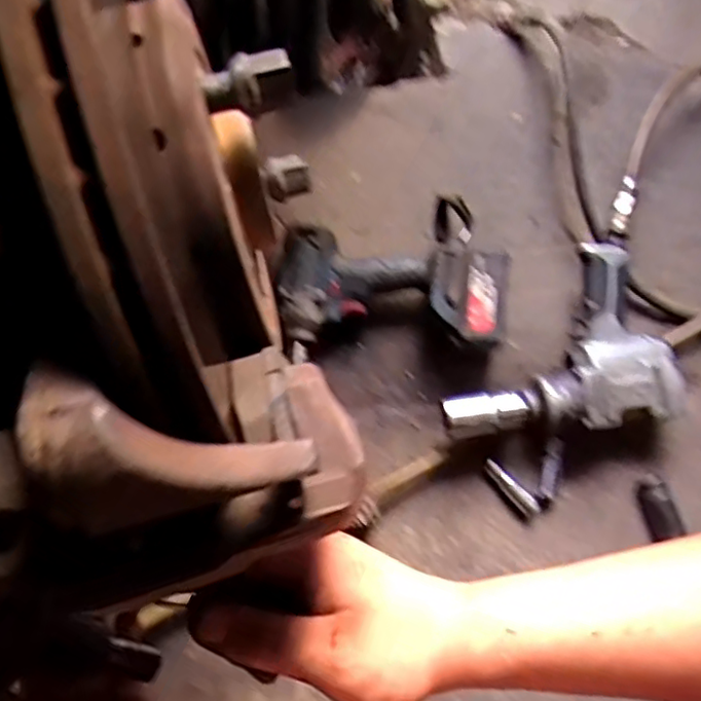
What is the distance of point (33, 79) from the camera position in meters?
0.152

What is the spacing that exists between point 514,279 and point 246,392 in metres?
0.598

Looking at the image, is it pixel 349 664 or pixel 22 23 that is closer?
pixel 22 23

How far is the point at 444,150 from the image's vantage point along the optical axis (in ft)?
2.664

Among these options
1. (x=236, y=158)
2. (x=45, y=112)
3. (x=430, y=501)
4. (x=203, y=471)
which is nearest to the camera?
(x=45, y=112)

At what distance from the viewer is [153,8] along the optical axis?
22.0 centimetres

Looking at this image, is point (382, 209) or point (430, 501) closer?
point (430, 501)

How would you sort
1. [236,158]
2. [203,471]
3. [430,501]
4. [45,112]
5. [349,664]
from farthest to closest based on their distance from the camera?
[430,501] → [349,664] → [236,158] → [203,471] → [45,112]

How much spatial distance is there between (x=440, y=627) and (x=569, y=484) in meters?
0.441

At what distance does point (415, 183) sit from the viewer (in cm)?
79.3

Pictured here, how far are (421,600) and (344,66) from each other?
3.450 feet

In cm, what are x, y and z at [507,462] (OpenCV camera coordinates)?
(16.6, 11.8, 71.2)

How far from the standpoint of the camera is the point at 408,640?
1.007ft

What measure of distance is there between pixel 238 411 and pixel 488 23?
3.090 feet

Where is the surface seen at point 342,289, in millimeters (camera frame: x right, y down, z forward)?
(-8, -64, 704)

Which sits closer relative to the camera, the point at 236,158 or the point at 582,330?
the point at 236,158

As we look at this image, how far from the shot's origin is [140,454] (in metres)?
0.170

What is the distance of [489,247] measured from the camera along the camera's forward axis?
2.545ft

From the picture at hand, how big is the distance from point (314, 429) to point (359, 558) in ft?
0.465

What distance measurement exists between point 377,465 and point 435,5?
0.711 meters

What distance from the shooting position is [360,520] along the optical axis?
2.141 feet

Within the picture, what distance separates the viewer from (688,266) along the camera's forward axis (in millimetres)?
815

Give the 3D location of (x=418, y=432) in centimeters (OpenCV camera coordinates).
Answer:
(7.3, 8.7, 71.6)
